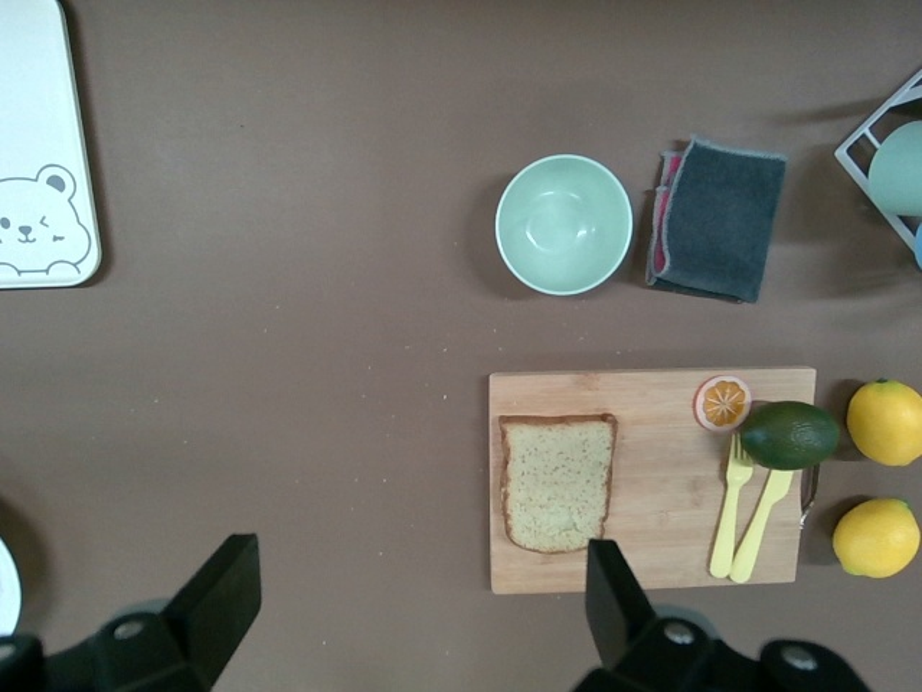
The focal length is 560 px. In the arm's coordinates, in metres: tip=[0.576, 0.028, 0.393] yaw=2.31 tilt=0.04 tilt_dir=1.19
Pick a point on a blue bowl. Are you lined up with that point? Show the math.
Blue bowl: pixel (565, 222)
Spot straight below the gripper: (443, 349)
Gap right in the image ≈ 0.116 m
Gap up in the image ≈ 0.120 m
Image right, in the arm's axes = (cos(yaw), sin(yaw)) = (cos(2.31), sin(2.31)) = (-0.674, 0.739)
Image up, in the arm's axes = (-sin(yaw), cos(yaw)) = (-0.739, -0.674)
Move = gap right × image right + gap up × image up = 0.116 × (-0.674, 0.739) + 0.120 × (-0.739, -0.674) = (-0.167, 0.005) m
Target = tip + move = (0.576, 0.028) + (-0.167, 0.005) = (0.409, 0.033) m
Distance to move = √((-0.167)² + 0.005²) = 0.167 m
Lined up (within 0.02 m)? 0.167 ≥ 0.02, so no
